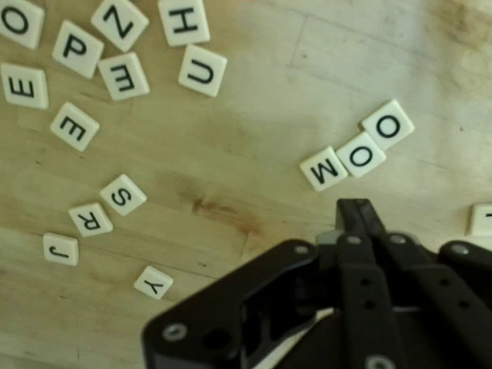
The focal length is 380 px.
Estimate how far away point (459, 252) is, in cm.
11.8
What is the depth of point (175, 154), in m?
0.197
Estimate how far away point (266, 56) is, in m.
0.172
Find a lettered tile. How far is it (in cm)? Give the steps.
Pixel: (24, 80)
Edges: (3, 82), (47, 90)
Size in pixels = √((47 - 3)² + (90 - 82)²) = 45 px
Physical size ≈ 2.1 cm
Distance = focal length × physical size / size in pixels = 380 × 2.1 / 45 = 17.7 cm
